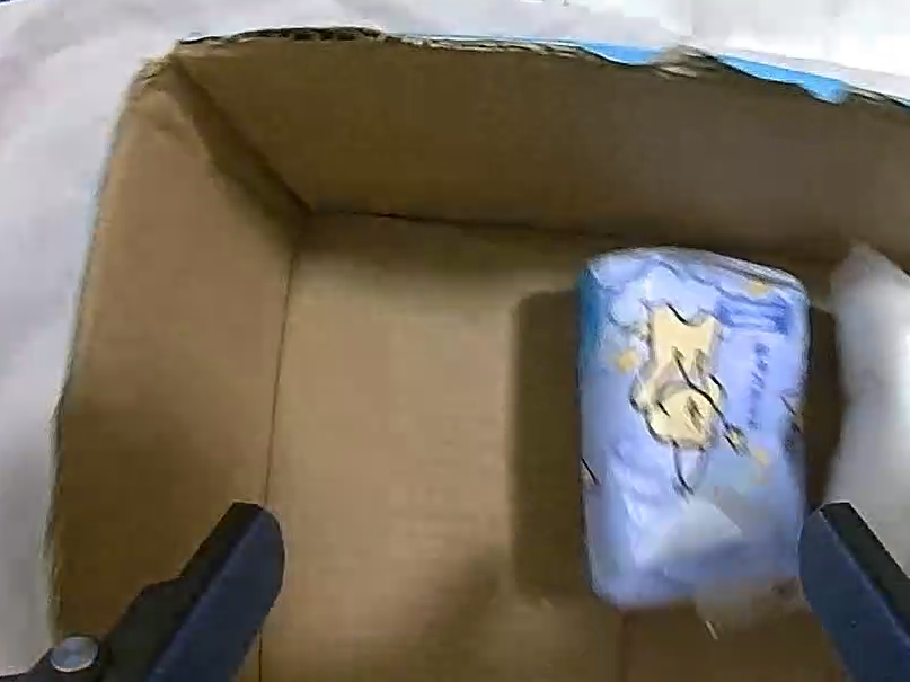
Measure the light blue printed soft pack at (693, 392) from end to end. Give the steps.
Physical size ≈ 10.1 cm
Edges: (693, 251), (693, 605)
Size in the image = 605 - 251 = 354 px
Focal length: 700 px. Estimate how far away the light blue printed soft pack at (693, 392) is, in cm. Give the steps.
Distance from the camera = focal length × physical size / size in the image = 700 × 10.1 / 354 = 20.0 cm
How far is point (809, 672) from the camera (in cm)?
21.8
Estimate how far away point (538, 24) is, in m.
0.248
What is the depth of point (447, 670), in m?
0.208
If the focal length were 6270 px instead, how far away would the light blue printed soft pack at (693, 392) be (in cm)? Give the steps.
Distance from the camera = focal length × physical size / size in the image = 6270 × 10.1 / 354 = 178.9 cm
